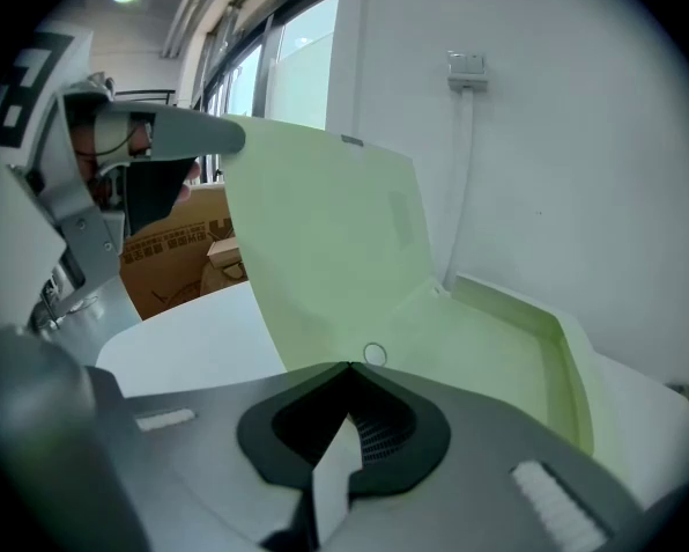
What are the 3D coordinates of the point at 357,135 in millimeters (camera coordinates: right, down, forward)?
(33, -372, 390)

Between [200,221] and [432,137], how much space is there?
0.735 m

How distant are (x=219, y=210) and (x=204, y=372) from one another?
59.5 centimetres

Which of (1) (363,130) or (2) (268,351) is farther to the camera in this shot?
(1) (363,130)

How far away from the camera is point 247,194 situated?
133 mm

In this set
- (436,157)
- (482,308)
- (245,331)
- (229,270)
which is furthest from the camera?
(229,270)

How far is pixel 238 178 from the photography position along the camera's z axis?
0.414 feet

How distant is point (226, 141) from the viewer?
96 mm

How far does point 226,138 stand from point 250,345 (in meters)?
0.223

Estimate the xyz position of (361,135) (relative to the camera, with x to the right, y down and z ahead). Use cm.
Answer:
(4.1, -36.8, 38.6)

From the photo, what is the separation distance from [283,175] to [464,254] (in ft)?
1.254

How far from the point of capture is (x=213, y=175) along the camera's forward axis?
152.2 cm

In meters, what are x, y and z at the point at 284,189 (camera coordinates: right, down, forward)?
(-0.057, -0.083, 0.153)

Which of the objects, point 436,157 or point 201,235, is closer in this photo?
point 436,157

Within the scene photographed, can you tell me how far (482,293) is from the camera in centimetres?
26.0

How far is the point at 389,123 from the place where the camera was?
1.105 ft

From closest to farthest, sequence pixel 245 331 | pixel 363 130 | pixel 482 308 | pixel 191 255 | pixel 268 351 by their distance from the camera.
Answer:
1. pixel 268 351
2. pixel 245 331
3. pixel 482 308
4. pixel 363 130
5. pixel 191 255

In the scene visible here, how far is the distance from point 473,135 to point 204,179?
9.516ft

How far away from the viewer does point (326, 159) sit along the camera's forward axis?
0.586 feet

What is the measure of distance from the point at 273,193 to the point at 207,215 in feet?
1.881

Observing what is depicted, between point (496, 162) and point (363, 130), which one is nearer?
point (496, 162)

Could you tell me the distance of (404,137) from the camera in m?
0.333

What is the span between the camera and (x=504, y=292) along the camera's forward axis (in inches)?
8.86
